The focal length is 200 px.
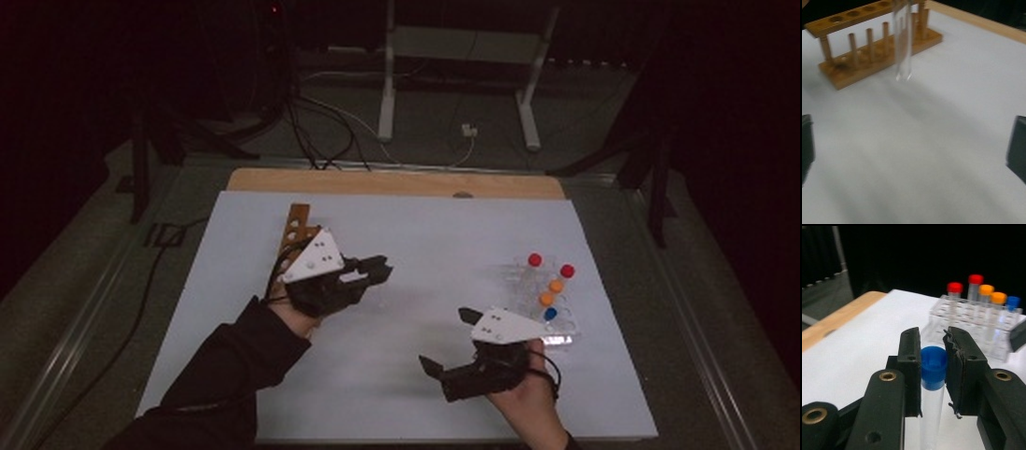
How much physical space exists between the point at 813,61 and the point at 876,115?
0.610 feet

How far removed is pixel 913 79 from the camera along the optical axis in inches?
13.16

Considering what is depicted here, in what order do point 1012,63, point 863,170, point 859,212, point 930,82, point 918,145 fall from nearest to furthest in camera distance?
point 859,212 < point 863,170 < point 918,145 < point 930,82 < point 1012,63

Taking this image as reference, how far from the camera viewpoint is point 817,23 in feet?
0.915

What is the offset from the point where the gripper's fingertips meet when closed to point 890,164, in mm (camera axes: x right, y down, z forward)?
(-22, 53, 115)

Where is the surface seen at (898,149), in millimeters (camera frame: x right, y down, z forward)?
(-19, 44, 242)

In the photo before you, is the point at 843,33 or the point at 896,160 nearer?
the point at 896,160

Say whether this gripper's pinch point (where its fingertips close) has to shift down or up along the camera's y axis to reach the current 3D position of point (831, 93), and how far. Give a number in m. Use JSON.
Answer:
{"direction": "up", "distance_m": 0.036}

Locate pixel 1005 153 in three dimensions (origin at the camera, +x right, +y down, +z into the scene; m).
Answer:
(0.104, 0.048, 0.248)

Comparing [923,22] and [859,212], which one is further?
[923,22]

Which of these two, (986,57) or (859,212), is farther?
(986,57)

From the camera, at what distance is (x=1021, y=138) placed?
0.277 ft

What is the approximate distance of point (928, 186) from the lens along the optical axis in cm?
21.4

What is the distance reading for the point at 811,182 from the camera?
20.5 cm

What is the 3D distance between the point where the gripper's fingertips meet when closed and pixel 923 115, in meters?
0.170

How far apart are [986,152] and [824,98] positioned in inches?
9.18

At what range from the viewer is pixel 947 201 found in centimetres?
20.5

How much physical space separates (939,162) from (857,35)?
32.8 centimetres

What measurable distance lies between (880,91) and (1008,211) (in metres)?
0.219

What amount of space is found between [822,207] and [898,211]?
7.5 centimetres

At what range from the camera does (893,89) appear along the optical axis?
1.033 ft

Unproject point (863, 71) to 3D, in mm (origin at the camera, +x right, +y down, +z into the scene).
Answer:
(-81, -66, 322)

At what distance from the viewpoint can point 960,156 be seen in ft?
0.792

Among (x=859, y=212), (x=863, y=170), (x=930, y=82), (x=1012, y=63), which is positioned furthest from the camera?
(x=1012, y=63)

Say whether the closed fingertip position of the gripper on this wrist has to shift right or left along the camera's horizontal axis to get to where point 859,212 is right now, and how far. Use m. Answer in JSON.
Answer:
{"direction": "left", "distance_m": 0.048}

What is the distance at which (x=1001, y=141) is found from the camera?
0.852 feet

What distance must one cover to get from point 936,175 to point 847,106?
155 millimetres
